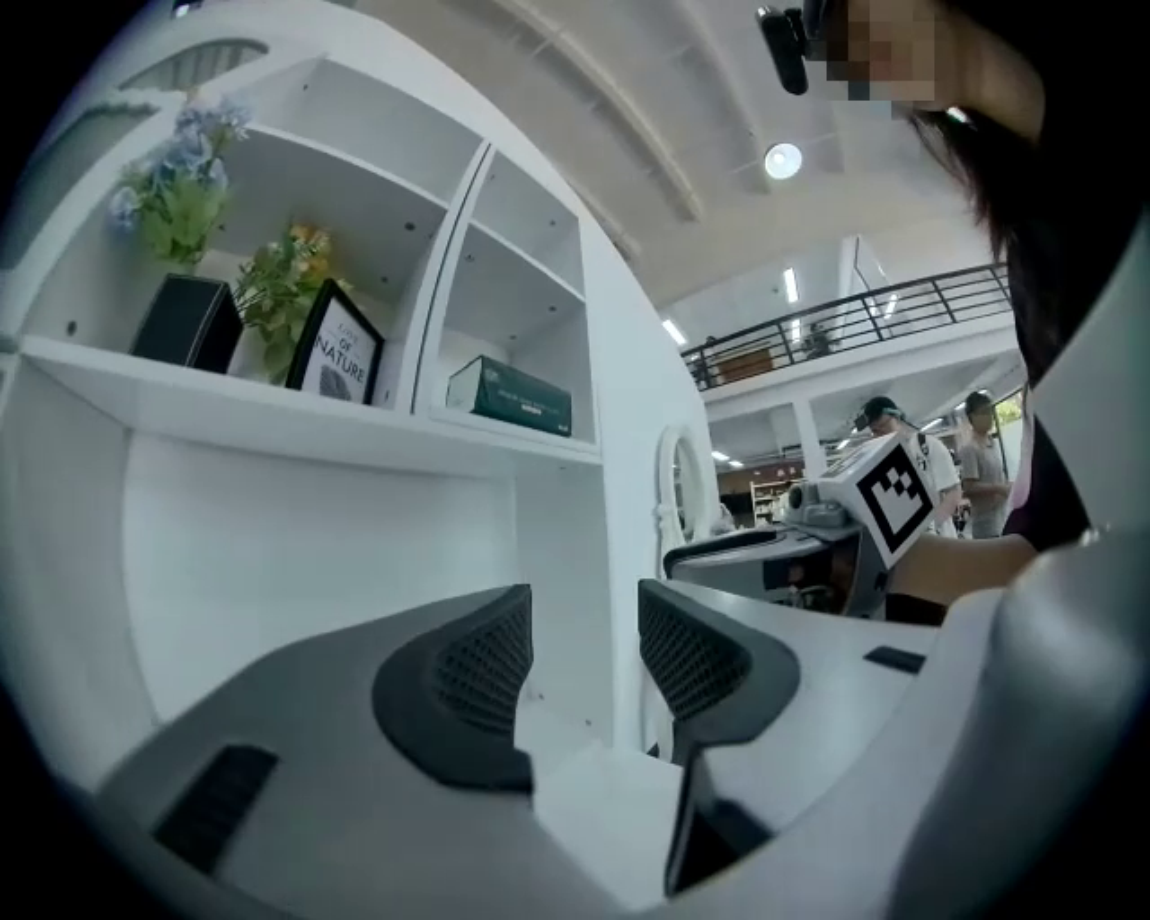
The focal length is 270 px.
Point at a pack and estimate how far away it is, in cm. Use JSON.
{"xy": [511, 396], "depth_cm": 31.8}
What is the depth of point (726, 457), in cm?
622.6
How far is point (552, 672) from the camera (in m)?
0.442
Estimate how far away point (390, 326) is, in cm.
37.5
